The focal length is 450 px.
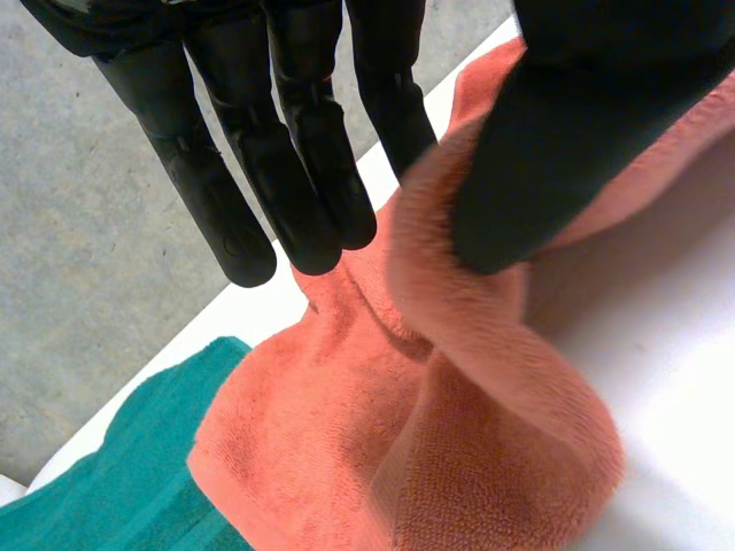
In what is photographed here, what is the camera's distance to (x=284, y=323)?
1.446 feet

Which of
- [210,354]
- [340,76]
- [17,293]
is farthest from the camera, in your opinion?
[340,76]

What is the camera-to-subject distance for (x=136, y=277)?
2.119ft

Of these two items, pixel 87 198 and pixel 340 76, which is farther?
pixel 340 76

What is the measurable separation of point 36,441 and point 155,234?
33.1 cm

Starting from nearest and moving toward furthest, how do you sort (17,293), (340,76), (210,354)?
(210,354) → (17,293) → (340,76)

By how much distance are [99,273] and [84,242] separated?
0.151 feet

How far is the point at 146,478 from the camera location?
0.379 meters

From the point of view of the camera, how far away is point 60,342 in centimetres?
61.7

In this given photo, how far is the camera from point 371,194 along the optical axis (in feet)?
1.888

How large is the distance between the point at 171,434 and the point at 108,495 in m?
0.075

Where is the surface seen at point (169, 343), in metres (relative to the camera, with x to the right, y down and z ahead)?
(-0.300, 0.097, 0.676)

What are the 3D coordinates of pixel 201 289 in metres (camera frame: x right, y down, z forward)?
(-0.256, 0.016, 0.689)

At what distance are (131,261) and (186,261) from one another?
0.074 metres

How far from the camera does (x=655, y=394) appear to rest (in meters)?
0.187

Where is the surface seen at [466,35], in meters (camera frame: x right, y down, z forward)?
(0.181, -0.451, 0.826)

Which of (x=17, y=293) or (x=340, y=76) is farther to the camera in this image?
(x=340, y=76)

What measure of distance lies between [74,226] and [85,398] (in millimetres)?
247

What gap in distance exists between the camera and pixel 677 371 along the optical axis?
7.44 inches

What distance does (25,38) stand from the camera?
1.794 feet

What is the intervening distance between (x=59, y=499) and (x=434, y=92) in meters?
0.774

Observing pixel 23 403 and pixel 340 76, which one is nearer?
pixel 23 403

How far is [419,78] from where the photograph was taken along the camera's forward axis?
79.6cm
